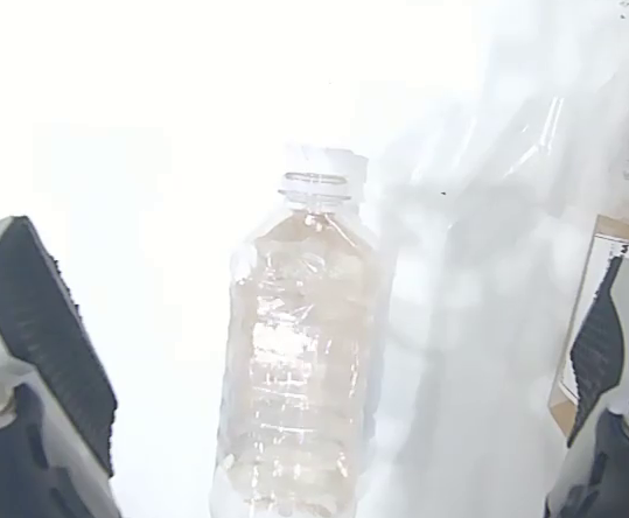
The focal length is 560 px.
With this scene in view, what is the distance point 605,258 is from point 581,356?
0.493ft

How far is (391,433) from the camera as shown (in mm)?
295

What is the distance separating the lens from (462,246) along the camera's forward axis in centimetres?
27.3

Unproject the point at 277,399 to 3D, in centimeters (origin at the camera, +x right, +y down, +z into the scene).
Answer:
(-1.8, 6.7, 26.7)

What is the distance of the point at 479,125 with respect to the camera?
26.0 cm

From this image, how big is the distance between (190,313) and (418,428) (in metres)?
0.133

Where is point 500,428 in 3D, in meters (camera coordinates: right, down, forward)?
(0.096, 0.088, 0.289)

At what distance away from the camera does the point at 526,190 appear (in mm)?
264

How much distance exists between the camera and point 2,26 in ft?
0.887

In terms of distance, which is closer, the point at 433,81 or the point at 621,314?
the point at 621,314

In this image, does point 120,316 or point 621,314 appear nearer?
point 621,314

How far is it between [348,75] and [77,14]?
13.6 centimetres

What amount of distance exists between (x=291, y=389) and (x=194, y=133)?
133 millimetres

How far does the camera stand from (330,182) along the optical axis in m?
0.233

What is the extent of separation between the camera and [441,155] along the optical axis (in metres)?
0.265

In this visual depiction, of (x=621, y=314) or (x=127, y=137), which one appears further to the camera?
(x=127, y=137)

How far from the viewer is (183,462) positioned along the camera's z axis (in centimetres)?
30.8
